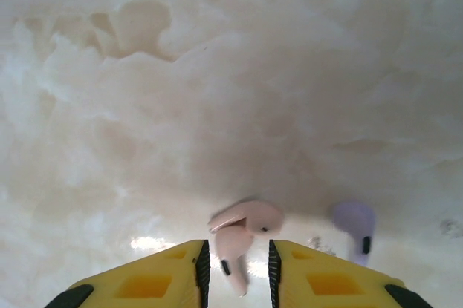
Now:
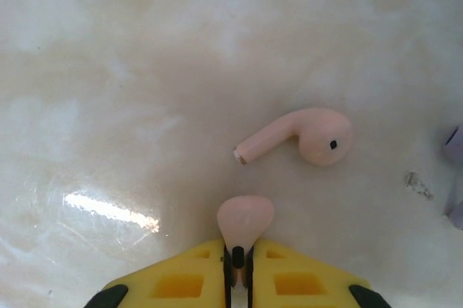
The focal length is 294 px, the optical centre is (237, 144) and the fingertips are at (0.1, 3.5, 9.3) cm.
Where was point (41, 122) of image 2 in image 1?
[84, 226]
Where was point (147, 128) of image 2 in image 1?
[142, 223]
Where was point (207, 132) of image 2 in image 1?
[177, 223]
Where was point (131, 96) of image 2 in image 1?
[131, 205]
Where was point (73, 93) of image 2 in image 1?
[99, 207]
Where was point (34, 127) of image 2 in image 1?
[81, 229]
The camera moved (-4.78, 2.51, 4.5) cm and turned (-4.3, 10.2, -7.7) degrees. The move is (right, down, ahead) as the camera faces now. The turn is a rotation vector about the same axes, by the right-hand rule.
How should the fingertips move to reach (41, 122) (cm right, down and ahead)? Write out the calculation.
Match in image 1: (84, 226)
Lens distortion: small
Corrected for the turn = (84, 226) rotated by (4.3, -10.2, 7.7) degrees = (4, 184)
Shift in y = 184 − 122 = 62 px
Pixels from centre = 184 − 144 = 40 px
Depth = (focal length × move down − pixels from centre × move ahead) ÷ shift = (294 × 2.51 − 40 × 4.5) ÷ 62 = (737.94 − 180) ÷ 62 = 557.94 ÷ 62 = 9.0 cm
Right of the camera = (x − centre x) × depth ÷ focal length = (41 − 237) × 9.0 ÷ 294 = -6.0 cm
Down from the camera = (y − centre y) × depth ÷ focal length = (122 − 144) × 9.0 ÷ 294 = -0.7 cm
From the fingertips = (right, down, depth) − fingertips = (-6.0, -0.7, 9.0) − (0.1, 3.5, 9.3) = (-6.1, -4.2, -0.3) cm
Would closing now pinch that exact spot? no
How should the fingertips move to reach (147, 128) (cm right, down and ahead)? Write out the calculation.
Match in image 1: (142, 223)
Lens distortion: small
Corrected for the turn = (142, 223) rotated by (4.3, -10.2, 7.7) degrees = (73, 187)
Shift in x = 73 − 147 = -74 px
Pixels from centre = 73 − 237 = -164 px
Depth = (focal length × move right − pixels from centre × move ahead) ÷ shift = (294 × (-4.78) − (-164) × 4.5) ÷ (-74) = (-1405.32 − (-738)) ÷ (-74) = -667.32 ÷ (-74) = 9.0 cm
Right of the camera = (x − centre x) × depth ÷ focal length = (147 − 237) × 9.0 ÷ 294 = -2.8 cm
Down from the camera = (y − centre y) × depth ÷ focal length = (128 − 144) × 9.0 ÷ 294 = -0.5 cm
From the fingertips = (right, down, depth) − fingertips = (-2.8, -0.5, 9.0) − (0.1, 3.5, 9.3) = (-2.9, -4.0, -0.3) cm
Would closing now pinch that exact spot? no
